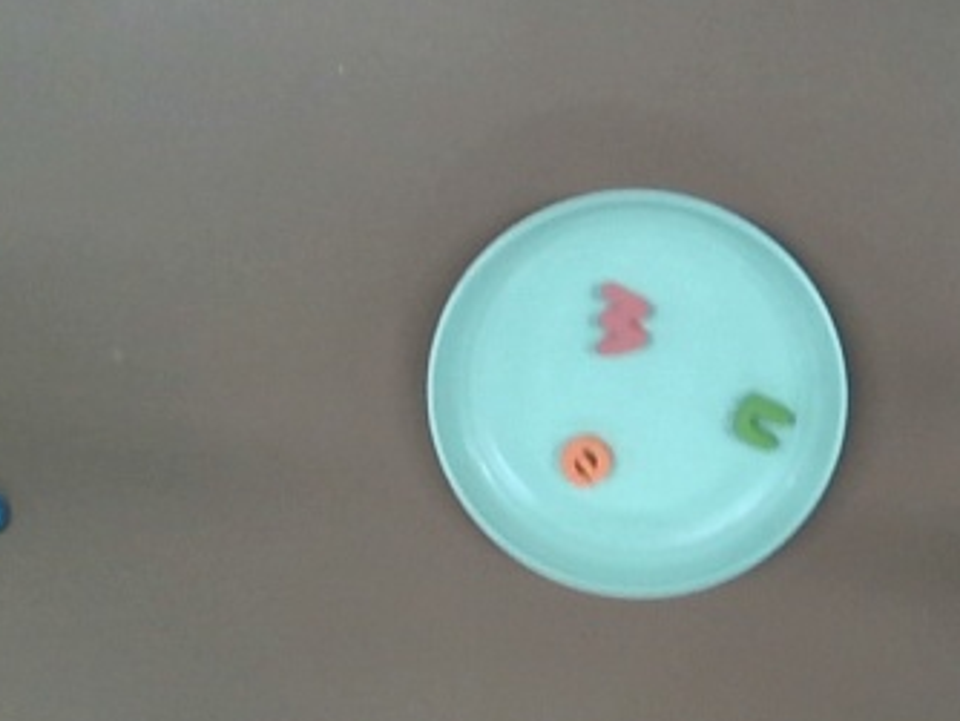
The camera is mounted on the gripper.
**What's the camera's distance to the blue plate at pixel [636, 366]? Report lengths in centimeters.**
54.0 centimeters or so.

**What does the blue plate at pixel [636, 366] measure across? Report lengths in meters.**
Around 0.197 meters across.

